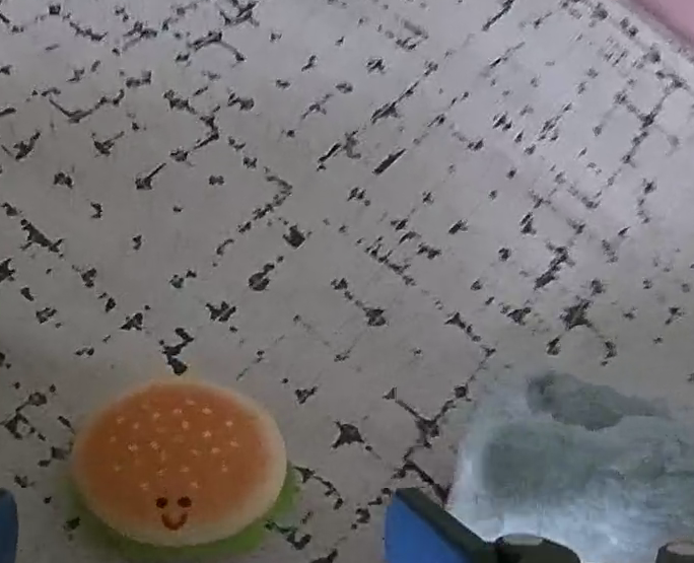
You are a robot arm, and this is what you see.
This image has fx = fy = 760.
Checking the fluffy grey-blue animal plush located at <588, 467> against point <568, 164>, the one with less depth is the fluffy grey-blue animal plush located at <588, 467>.
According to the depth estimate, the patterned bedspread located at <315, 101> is 318 millimetres from the camera.
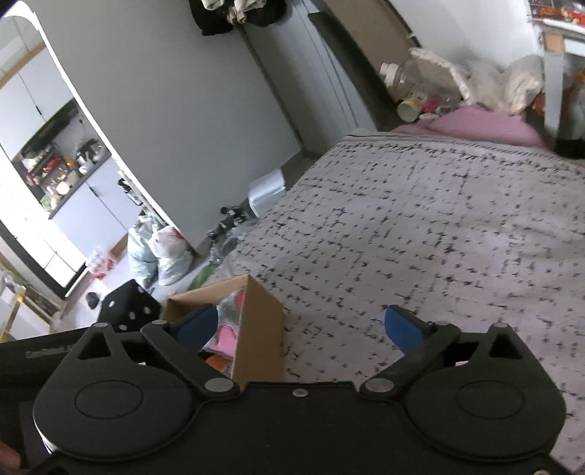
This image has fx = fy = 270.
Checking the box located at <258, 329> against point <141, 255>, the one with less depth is the box located at <258, 329>.
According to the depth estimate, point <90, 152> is 1816 millimetres from the camera.
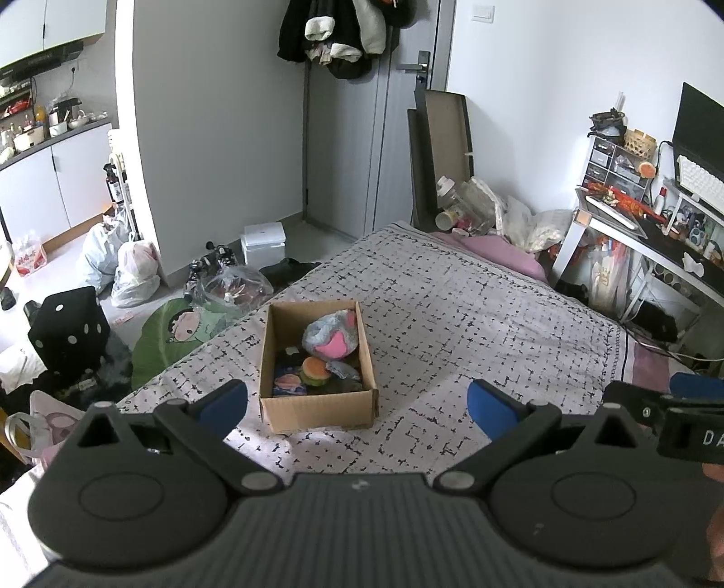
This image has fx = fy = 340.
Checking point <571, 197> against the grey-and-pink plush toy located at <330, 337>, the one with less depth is the grey-and-pink plush toy located at <330, 337>.
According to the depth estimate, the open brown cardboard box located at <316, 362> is 522 millimetres from the camera.
